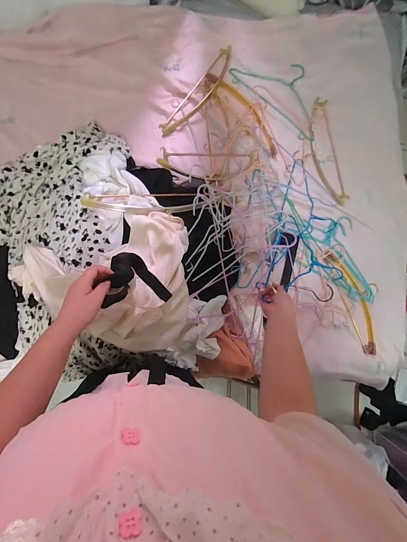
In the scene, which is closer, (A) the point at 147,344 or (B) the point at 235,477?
(B) the point at 235,477

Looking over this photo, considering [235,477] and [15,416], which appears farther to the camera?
[15,416]

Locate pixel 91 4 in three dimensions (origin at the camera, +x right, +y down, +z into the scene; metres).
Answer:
(-0.356, -0.849, 0.805)

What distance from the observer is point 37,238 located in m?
0.690

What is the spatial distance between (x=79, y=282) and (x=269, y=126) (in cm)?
82.5

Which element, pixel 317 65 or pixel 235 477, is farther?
pixel 317 65

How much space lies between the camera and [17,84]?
2.751ft

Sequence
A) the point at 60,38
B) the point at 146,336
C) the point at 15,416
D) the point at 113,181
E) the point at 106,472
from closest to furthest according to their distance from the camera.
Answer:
the point at 106,472 < the point at 15,416 < the point at 146,336 < the point at 113,181 < the point at 60,38

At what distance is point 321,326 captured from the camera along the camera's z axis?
83.4 cm

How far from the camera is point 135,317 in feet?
1.867

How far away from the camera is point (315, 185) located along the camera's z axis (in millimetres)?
864

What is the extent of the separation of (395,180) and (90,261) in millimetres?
1002

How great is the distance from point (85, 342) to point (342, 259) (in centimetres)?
82.9

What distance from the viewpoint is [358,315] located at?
2.758 ft

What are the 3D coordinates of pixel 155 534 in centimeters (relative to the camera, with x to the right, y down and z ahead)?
(-3.2, 17.3, 16.6)

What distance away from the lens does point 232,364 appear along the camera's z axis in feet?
2.492

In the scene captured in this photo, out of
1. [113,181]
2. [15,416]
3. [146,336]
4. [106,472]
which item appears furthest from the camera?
[113,181]

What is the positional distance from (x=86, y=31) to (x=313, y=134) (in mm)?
835

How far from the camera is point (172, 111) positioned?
0.861 m

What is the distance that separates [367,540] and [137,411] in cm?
19.4

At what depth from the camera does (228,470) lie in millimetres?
206

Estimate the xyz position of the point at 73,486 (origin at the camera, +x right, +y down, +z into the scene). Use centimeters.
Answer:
(-9.4, 15.6, 18.3)

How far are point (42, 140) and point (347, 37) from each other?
1.079 m
